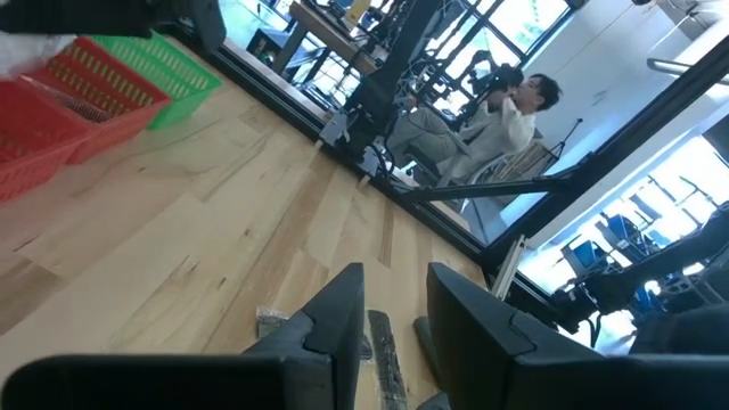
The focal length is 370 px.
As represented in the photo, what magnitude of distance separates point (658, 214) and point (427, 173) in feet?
9.299

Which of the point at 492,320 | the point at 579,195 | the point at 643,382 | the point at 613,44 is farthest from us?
the point at 613,44

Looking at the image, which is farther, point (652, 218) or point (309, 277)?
point (652, 218)

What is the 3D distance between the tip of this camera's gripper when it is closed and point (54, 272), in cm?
25.9

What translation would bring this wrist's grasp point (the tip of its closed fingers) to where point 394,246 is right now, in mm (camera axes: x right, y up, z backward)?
(34, -41, -476)

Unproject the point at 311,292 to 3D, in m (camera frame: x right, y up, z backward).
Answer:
(-0.059, -0.089, -0.392)

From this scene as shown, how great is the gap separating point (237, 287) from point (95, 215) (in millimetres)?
127

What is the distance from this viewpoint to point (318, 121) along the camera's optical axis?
71.8cm

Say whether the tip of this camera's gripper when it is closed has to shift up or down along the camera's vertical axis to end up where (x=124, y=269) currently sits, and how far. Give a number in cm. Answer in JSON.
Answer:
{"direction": "down", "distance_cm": 2.7}

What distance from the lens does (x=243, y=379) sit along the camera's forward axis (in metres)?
0.034

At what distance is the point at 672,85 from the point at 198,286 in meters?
0.748

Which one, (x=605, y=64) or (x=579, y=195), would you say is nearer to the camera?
(x=579, y=195)

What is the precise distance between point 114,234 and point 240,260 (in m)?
0.107

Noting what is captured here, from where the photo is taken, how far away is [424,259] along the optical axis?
62.2 cm

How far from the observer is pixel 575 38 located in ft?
11.494

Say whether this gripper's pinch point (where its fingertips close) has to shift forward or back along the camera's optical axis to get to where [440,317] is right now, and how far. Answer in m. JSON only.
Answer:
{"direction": "back", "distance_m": 0.019}

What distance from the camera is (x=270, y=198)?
46.5cm

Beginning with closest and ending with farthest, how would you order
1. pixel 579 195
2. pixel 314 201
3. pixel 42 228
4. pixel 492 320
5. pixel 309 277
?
1. pixel 492 320
2. pixel 42 228
3. pixel 309 277
4. pixel 314 201
5. pixel 579 195

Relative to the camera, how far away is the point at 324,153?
0.671 metres

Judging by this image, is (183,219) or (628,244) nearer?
(183,219)

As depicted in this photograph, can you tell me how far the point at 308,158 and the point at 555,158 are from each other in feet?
12.562

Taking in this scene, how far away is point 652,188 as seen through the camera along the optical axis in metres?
3.698

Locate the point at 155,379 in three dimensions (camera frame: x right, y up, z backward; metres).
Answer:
(-0.020, -0.016, -0.034)

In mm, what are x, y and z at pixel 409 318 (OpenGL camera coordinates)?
(55, -140, -472)

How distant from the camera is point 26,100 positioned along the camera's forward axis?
10.37 inches

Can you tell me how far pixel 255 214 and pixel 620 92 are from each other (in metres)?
4.308

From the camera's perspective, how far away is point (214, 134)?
0.485 m
